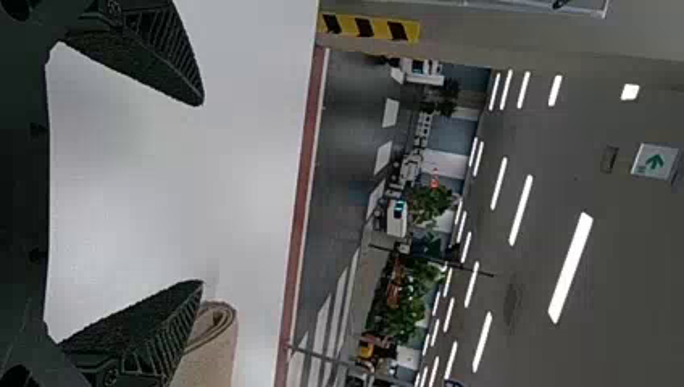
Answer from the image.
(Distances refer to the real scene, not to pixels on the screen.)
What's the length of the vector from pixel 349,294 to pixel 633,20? Roughly 5.79 meters.
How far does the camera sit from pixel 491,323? The depth is 6.41 meters.
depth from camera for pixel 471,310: That's 8.06 meters.
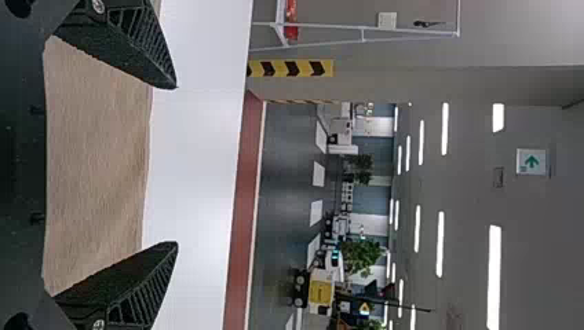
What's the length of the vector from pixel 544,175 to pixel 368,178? Roughly 9.12 meters.
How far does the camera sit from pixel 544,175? The depth is 2.76 meters.
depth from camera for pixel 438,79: That's 2.17 meters.
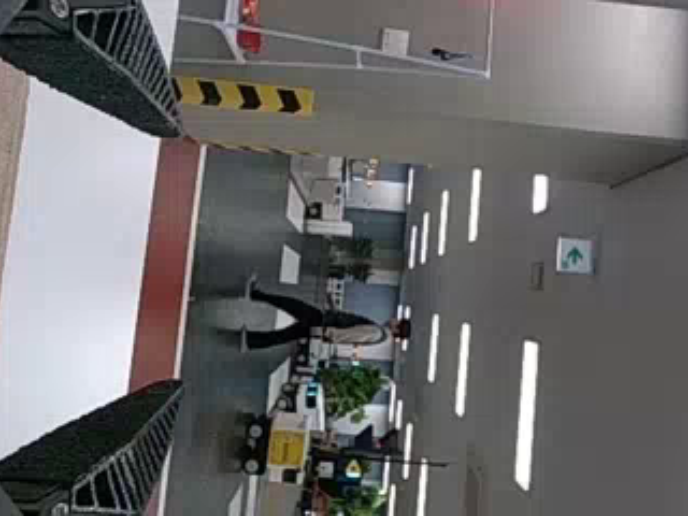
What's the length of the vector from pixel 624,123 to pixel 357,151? Roughly 1.44 meters.
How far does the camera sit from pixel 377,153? The depth is 2.84 meters.
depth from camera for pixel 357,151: That's 2.84 meters.
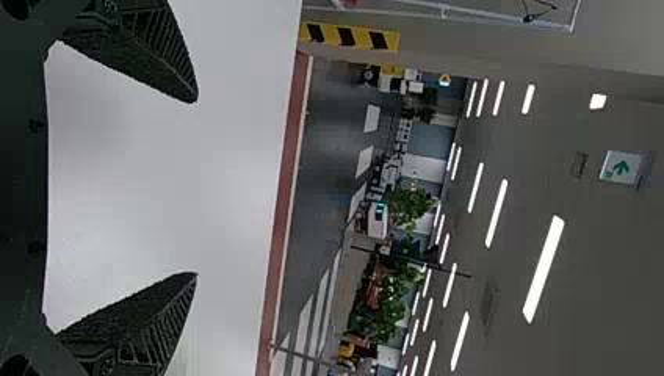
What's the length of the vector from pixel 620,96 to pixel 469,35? Roughly 1.29 meters.
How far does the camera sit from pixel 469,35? The depth is 1.80 meters.
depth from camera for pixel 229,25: That's 0.35 meters.
